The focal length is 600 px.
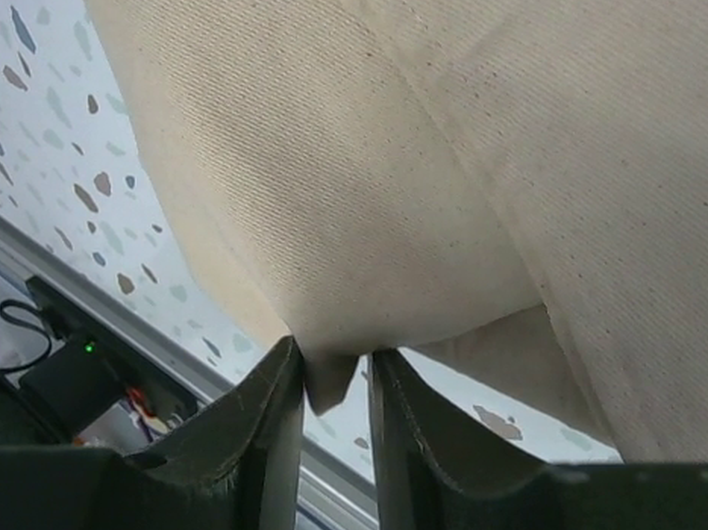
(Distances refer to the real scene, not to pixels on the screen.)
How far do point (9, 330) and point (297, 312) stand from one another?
70.4 centimetres

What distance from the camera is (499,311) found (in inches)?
5.00

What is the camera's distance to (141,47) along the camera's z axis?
0.125 meters

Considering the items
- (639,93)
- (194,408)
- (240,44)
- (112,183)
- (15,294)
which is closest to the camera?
(639,93)

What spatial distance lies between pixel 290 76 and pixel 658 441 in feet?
0.326

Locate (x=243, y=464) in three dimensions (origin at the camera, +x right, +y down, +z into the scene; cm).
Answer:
(-1.4, 2.5, 7.3)

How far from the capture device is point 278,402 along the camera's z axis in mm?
104

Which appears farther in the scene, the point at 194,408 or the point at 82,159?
the point at 194,408

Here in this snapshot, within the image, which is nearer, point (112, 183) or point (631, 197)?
point (631, 197)

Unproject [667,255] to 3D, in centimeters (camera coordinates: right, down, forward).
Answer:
(5.2, -0.2, 10.0)

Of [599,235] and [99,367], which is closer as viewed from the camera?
[599,235]

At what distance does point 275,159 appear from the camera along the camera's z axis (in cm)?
12.2

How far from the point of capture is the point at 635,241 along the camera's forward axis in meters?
0.101

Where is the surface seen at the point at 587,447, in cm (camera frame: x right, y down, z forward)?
(8.1, 6.3, 20.6)

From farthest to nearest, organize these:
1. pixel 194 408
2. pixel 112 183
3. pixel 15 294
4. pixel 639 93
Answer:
pixel 15 294 → pixel 194 408 → pixel 112 183 → pixel 639 93

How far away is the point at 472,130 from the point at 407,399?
48 millimetres

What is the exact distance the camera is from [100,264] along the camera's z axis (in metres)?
0.397

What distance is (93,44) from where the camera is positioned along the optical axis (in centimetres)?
25.0

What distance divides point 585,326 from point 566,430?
4.33 inches

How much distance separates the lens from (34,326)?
48.3 cm

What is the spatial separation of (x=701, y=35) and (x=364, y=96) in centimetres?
5.3

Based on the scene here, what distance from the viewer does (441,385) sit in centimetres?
23.6
